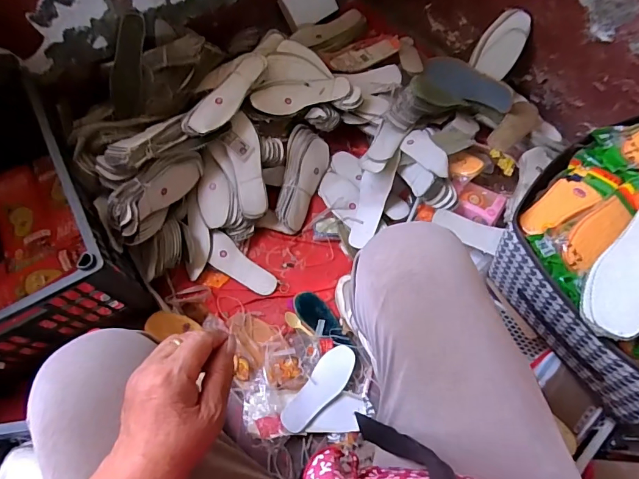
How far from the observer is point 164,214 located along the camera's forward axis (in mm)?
844

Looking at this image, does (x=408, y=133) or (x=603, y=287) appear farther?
(x=408, y=133)

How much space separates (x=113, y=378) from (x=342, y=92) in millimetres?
760

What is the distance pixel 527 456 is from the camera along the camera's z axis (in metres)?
0.34

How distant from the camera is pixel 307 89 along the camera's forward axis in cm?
92.6

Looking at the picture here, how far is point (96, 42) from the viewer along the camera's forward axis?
0.90 metres

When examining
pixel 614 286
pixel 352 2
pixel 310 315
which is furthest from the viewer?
pixel 352 2

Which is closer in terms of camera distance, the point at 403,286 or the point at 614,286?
the point at 403,286

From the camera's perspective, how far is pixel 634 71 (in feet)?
2.71

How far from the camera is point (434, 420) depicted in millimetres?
356

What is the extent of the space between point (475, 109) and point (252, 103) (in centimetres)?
52.8

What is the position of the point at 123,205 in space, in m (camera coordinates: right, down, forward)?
(-0.348, -0.060, 0.732)

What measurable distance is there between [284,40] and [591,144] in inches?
25.56

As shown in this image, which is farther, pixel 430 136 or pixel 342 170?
pixel 342 170

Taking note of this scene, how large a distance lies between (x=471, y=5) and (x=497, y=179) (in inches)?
18.73

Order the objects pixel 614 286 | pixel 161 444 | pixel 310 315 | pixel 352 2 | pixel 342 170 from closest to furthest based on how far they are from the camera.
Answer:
pixel 161 444
pixel 614 286
pixel 310 315
pixel 342 170
pixel 352 2

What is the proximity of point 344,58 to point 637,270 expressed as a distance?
0.80 m

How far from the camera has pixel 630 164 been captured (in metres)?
0.60

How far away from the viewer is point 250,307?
2.762ft

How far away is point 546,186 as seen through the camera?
2.044ft

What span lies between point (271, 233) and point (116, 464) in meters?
0.66

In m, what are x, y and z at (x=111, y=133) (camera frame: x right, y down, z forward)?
(-0.411, -0.209, 0.817)

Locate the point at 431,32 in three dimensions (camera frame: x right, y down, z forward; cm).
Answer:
(30.9, -57.2, 114.1)
